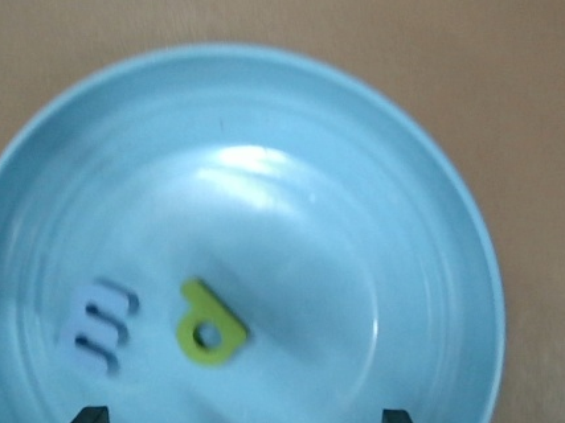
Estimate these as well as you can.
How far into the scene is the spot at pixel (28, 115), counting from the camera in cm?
21.0 cm
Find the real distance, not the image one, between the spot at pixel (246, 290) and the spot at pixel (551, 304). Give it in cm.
11.8 cm
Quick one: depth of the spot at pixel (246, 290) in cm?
20.0 cm
